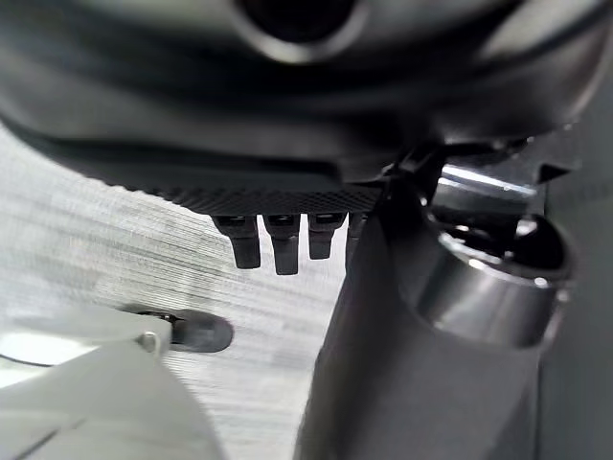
Range to pixel (x=190, y=331)? Reply in plain English.
Answer: The depth at pixel (x=190, y=331) is 0.525 meters.
In three-dimensional space, how far apart are pixel (x=361, y=151) and pixel (x=344, y=191)? Reply in plain English.
Answer: The real-world distance between pixel (x=361, y=151) and pixel (x=344, y=191) is approximately 0.017 meters.
How far away from the viewer does pixel (x=361, y=151) sit? Reply in plain English.
Answer: Pixel (x=361, y=151) sits 0.061 meters from the camera.
I need the actual distance from pixel (x=15, y=222) to pixel (x=66, y=384), not the on-screen one. Reply in plain English.
Answer: Between pixel (x=15, y=222) and pixel (x=66, y=384), the distance is 0.452 meters.
How far is pixel (x=66, y=384) from me, looking through this camera? Reply in plain English.
Answer: Pixel (x=66, y=384) appears at a camera distance of 0.154 meters.
Please report how much more distance separates the camera from pixel (x=15, y=222) than from pixel (x=344, y=191). Reply in plain English.
Answer: Seen from the camera, pixel (x=15, y=222) lies further off than pixel (x=344, y=191) by about 0.365 meters.
